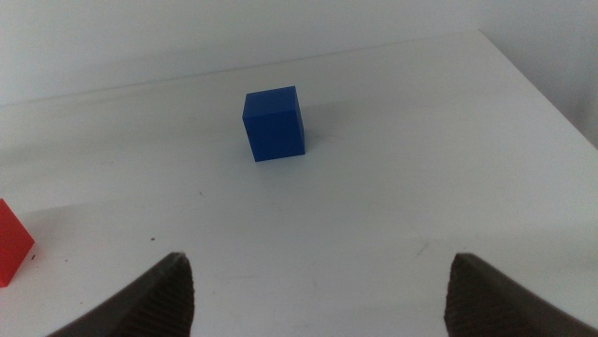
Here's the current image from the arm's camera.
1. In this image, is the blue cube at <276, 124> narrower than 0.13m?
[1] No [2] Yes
[2]
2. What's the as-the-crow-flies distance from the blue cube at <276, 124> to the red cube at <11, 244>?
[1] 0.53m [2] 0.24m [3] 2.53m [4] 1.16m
[2]
